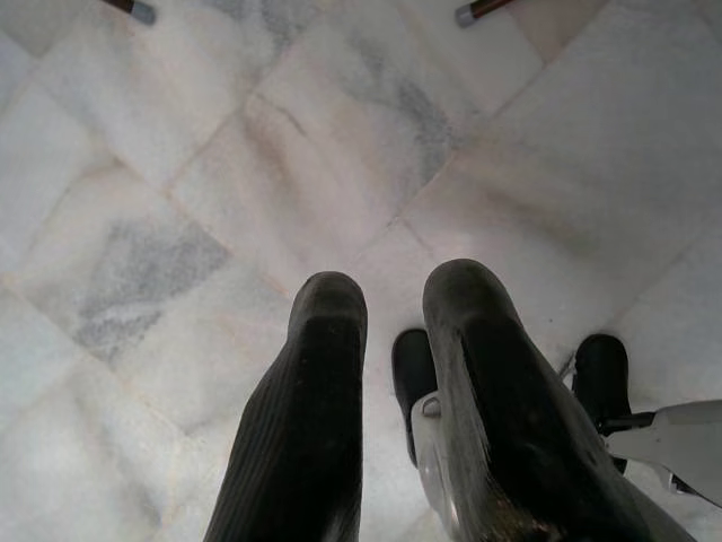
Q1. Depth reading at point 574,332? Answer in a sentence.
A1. The distance between the camera and point 574,332 comes out to 64.8 centimeters.

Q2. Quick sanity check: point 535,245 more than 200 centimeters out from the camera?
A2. no

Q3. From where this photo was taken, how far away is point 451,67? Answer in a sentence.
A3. The range from the camera to point 451,67 is 65.4 centimeters.

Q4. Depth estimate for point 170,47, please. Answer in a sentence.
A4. From where the picture was taken, point 170,47 is about 67.0 centimeters away.

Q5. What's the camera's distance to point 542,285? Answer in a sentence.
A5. The distance between the camera and point 542,285 comes out to 64.9 centimeters.

